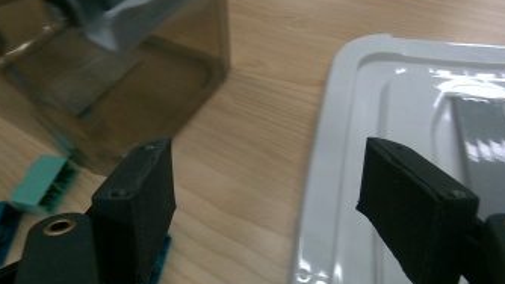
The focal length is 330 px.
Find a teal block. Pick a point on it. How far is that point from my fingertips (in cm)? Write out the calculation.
Where the fingertips would meet: at (266, 159), depth ≈ 11.2 cm
Teal block: at (40, 191), depth ≈ 18.1 cm
Ahead = object depth - fingertip depth = 18.1 - 11.2 = 6.9 cm
Right of the fingertips ≈ -12.0 cm
Down from the fingertips ≈ 2.2 cm
Distance = √(ahead² + right² + down²) = √(6.9² + (-12.0)² + 2.2²) = 14.0 cm
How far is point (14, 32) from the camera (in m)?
0.105
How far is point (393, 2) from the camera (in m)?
0.277
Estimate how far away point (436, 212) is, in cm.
6.7
